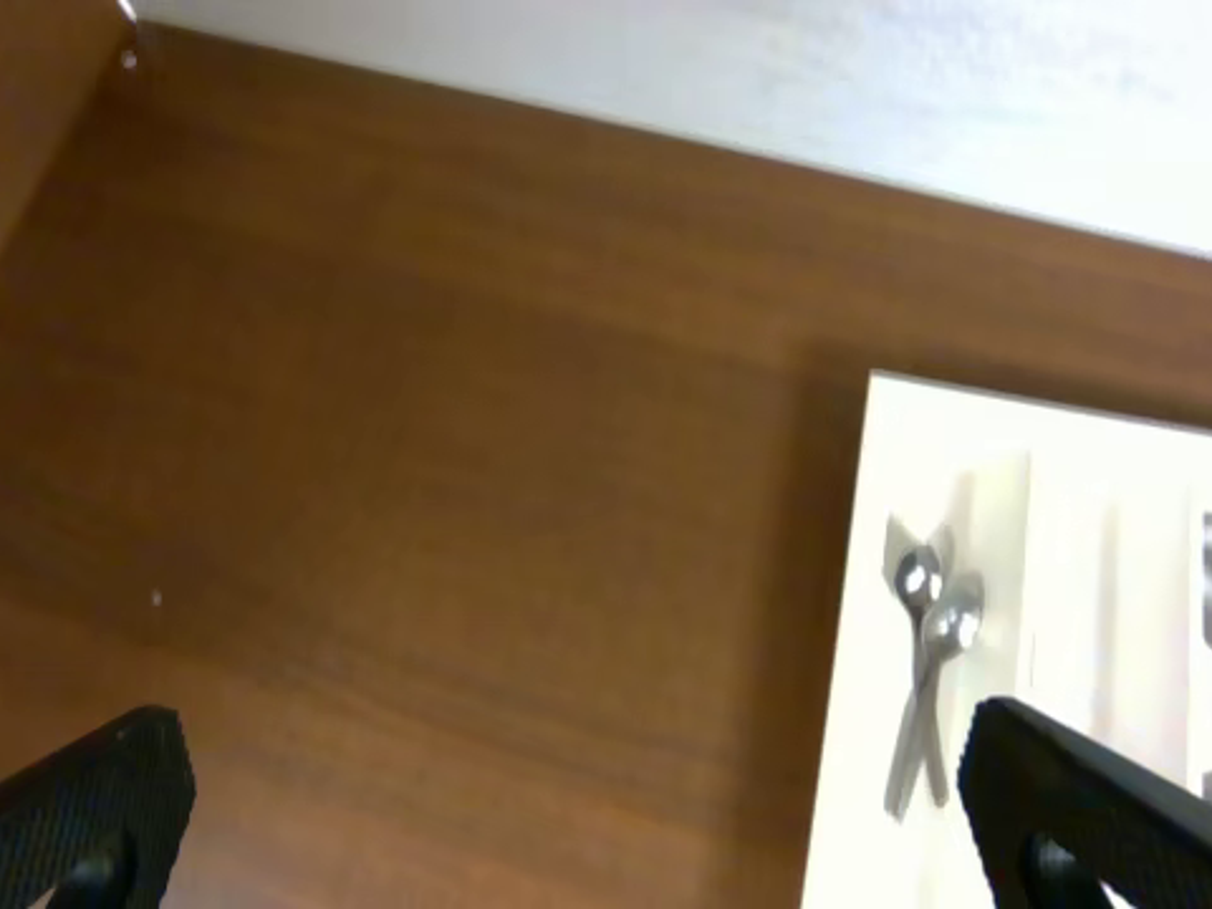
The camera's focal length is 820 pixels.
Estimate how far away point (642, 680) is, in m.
0.463
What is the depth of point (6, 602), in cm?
49.4
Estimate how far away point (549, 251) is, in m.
0.547
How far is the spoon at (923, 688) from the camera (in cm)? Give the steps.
Real size ~ 12.2 cm
Edge pixels: (888, 777), (970, 573)
Size in the image = sqrt((970 - 888)**2 + (777 - 573)**2) = 220 px
Distance = focal length * real size / size in the image = 820 * 12.2 / 220 = 45.5 cm
